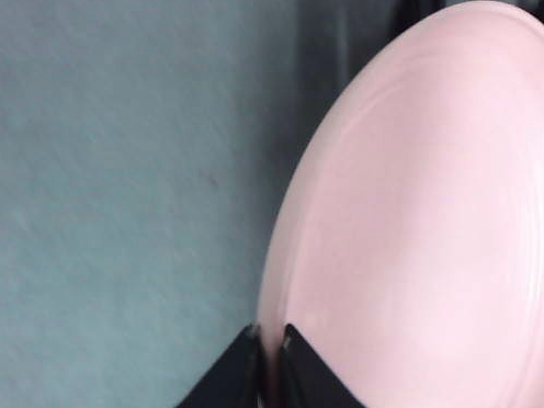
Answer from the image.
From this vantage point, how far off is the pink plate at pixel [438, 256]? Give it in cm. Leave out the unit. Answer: 20.5
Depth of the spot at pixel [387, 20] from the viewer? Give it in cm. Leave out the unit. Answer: 38.7
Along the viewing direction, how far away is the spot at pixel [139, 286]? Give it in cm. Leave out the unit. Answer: 36.7
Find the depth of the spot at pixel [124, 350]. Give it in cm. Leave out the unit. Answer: 36.2
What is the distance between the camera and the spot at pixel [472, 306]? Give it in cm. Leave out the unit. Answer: 21.6
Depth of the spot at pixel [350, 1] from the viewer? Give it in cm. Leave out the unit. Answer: 39.0
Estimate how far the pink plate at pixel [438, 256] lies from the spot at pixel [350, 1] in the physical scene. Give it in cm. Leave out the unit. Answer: 25.6
